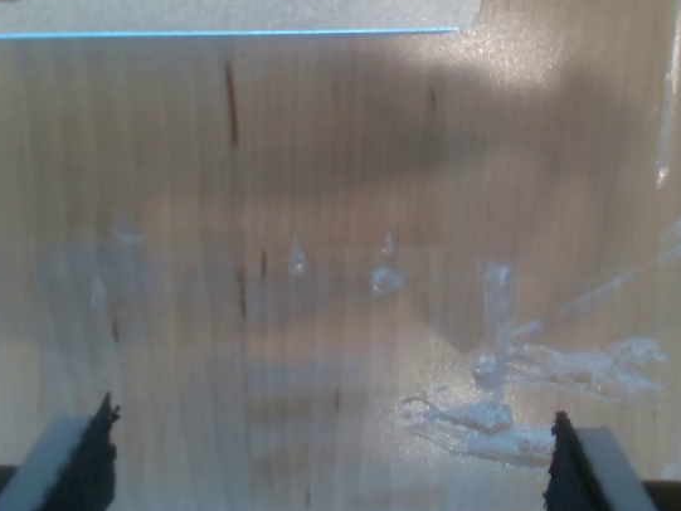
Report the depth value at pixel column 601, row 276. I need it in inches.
6.8
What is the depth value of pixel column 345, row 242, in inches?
6.6
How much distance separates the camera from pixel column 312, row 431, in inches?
6.9
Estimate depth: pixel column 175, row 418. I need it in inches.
6.8
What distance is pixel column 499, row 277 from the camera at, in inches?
6.7
